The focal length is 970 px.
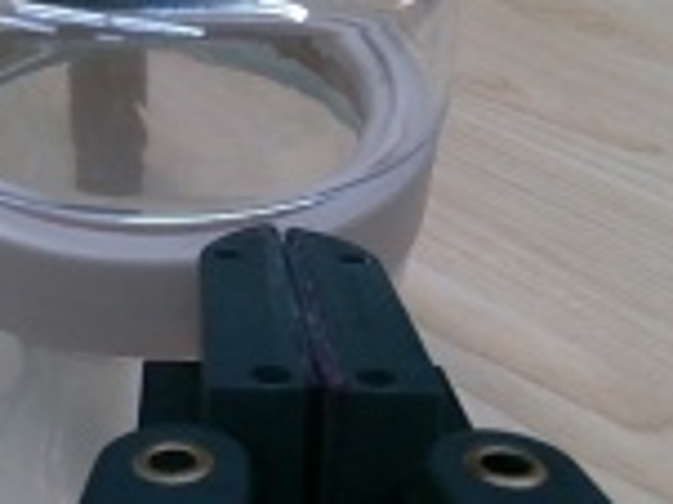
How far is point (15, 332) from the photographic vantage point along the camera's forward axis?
10.8 cm

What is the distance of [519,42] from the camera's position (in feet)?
1.14

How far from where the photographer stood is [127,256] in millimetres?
92

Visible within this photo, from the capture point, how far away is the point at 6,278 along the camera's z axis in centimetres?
11.1

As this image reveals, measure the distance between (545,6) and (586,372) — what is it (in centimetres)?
18.2

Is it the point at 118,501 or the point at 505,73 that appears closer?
the point at 118,501

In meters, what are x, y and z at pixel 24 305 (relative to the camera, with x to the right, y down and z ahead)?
(-0.035, 0.006, 0.105)

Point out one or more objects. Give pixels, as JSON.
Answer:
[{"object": "jar", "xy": [149, 162]}]

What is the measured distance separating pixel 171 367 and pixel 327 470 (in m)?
0.02

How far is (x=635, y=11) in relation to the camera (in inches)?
14.80

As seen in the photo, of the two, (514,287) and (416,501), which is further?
(514,287)

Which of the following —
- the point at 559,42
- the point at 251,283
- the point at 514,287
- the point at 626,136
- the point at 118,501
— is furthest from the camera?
the point at 559,42

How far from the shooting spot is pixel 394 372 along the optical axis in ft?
0.27

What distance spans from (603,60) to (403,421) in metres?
0.29

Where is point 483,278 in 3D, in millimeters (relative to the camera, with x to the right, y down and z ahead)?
(36, 7, 252)

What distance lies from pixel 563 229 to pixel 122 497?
0.22 meters

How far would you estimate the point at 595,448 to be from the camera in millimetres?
216

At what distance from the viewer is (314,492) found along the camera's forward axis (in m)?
0.08
